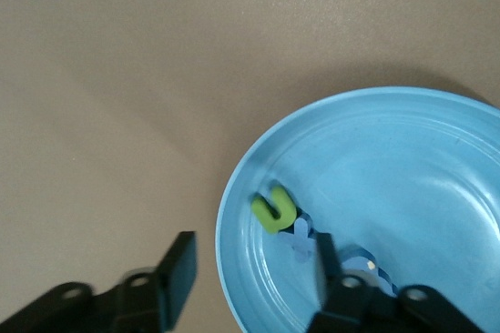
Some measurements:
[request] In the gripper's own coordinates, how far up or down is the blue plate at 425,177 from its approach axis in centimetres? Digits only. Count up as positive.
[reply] 3.3
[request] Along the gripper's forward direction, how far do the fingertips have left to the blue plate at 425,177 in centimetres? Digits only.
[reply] 3.1
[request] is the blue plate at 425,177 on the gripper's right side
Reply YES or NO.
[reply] YES
